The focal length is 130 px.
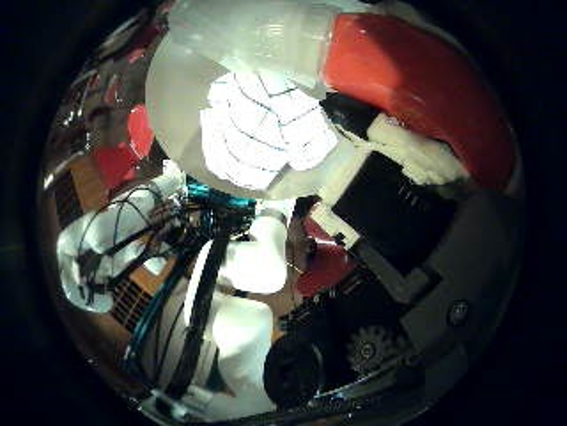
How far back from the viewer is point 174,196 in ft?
1.572

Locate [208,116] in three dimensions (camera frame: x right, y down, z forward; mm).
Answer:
(-208, -264, 302)

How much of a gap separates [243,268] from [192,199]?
49.1cm

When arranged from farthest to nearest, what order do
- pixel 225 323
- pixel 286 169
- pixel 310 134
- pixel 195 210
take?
pixel 195 210, pixel 286 169, pixel 310 134, pixel 225 323

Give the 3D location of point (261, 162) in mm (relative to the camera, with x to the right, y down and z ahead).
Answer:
(-41, -95, 262)

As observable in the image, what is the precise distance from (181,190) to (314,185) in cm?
53.5

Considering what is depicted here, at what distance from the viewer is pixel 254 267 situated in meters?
0.206

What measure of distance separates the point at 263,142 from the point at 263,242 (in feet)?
0.611

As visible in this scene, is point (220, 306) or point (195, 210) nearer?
point (220, 306)

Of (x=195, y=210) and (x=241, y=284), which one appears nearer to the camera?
(x=241, y=284)

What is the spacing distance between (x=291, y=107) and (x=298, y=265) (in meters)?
1.847

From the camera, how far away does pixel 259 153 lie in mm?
249

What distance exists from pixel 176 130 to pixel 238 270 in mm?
470

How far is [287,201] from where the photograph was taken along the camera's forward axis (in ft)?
1.419

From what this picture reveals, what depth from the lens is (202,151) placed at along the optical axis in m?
0.358

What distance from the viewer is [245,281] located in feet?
0.662

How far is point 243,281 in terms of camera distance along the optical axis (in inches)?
7.94

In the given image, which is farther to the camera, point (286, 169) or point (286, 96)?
point (286, 169)

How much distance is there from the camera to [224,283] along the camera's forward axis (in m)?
0.206

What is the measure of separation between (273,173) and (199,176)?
28.2cm

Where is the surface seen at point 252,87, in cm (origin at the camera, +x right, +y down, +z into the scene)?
(-4.8, -19.9, 16.9)

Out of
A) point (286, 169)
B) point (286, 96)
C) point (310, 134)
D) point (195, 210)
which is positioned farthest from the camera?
point (195, 210)

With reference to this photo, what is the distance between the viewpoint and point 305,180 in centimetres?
38.0
